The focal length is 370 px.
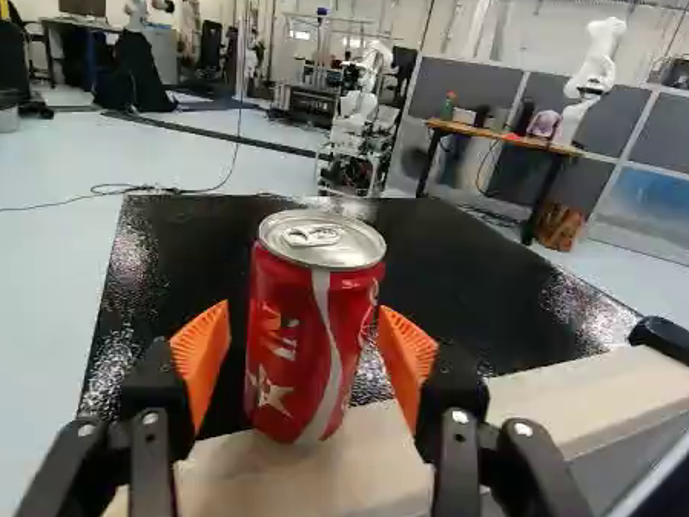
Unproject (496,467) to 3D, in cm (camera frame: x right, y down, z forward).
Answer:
(4.6, 6.3, 11.8)

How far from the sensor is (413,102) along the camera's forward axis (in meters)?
3.300

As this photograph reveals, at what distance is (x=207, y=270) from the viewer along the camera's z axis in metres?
0.313

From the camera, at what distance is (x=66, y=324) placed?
1.212m

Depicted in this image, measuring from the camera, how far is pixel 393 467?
0.182 m

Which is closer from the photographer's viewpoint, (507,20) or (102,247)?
(102,247)

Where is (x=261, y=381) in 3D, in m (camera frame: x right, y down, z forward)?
(-0.038, 0.055, 0.164)

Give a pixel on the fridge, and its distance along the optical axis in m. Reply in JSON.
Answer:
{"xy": [462, 269], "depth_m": 0.401}

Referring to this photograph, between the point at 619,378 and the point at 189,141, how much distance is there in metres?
4.370

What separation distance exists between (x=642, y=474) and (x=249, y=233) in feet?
1.415

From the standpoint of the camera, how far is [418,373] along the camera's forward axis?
14.0cm

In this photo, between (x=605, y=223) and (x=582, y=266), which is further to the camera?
(x=605, y=223)

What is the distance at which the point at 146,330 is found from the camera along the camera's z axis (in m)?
0.231

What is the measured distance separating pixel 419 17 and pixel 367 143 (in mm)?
5494

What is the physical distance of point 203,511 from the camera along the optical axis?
145 mm

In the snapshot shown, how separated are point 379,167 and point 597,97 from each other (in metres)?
1.425

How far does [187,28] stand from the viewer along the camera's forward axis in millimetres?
6761

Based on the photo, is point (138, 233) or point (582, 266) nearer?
point (138, 233)
